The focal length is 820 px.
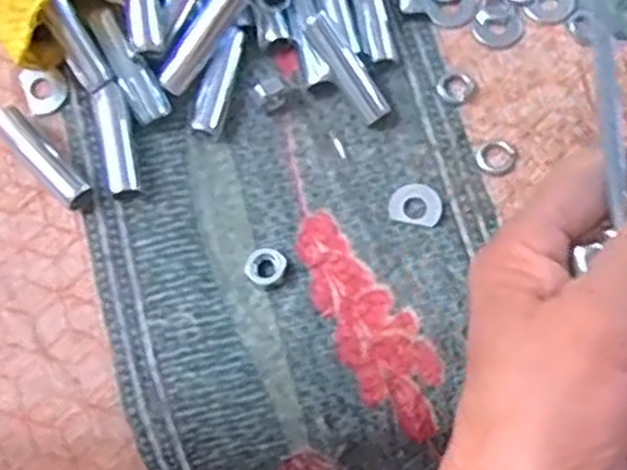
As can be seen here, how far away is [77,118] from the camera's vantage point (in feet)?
0.972

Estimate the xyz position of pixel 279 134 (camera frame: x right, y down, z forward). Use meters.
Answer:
(-0.012, -0.037, 0.299)

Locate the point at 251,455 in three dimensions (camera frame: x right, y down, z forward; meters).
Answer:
(-0.021, 0.077, 0.285)

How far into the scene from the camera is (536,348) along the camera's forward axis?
0.704 feet

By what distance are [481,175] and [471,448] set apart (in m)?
0.110

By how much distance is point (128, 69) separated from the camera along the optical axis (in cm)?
28.9

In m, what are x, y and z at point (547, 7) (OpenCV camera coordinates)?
(0.089, -0.087, 0.313)

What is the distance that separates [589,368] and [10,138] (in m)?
0.203

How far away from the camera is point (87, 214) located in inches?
11.33

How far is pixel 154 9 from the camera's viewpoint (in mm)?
284

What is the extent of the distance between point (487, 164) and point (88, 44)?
0.484 ft

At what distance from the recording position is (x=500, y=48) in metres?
0.309

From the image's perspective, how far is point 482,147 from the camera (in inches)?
11.70

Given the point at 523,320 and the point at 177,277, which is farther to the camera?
the point at 177,277

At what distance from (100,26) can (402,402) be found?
168 millimetres

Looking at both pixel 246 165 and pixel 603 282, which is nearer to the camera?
pixel 603 282

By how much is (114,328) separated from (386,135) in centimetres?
11.8

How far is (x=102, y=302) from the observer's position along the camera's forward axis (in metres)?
0.277

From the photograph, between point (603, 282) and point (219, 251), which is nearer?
point (603, 282)

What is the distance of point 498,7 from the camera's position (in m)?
0.312

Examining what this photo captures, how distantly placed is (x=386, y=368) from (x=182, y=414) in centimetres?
7.0
